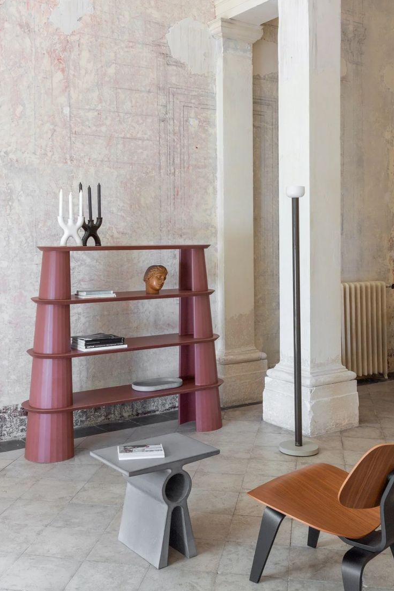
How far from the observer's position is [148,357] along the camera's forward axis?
5.37m

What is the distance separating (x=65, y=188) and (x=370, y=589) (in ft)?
11.6

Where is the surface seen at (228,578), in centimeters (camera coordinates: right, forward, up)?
(14, 269, -124)

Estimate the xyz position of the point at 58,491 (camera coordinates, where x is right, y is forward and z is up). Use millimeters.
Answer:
(-832, 3706, -1177)

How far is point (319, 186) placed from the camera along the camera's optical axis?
4.71m

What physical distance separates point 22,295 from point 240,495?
7.41 feet

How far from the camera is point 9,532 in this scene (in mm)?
3177

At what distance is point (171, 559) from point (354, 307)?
13.0ft

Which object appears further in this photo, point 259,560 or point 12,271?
point 12,271

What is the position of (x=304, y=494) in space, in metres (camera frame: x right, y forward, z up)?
(0.46, 2.60, -0.84)

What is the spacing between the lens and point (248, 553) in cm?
292

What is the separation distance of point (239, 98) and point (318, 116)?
1.19 metres

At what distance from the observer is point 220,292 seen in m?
5.68

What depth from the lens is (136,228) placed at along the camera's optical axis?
205 inches

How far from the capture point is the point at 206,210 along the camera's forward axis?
18.4 feet

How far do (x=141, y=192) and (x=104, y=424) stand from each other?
1970 mm

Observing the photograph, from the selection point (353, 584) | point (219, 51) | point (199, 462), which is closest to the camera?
point (353, 584)

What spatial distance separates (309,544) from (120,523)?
0.97 meters

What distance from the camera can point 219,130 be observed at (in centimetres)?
561

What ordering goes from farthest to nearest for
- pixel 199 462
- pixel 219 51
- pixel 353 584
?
pixel 219 51 > pixel 199 462 > pixel 353 584

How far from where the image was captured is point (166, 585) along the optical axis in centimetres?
265

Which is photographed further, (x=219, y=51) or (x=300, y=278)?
(x=219, y=51)
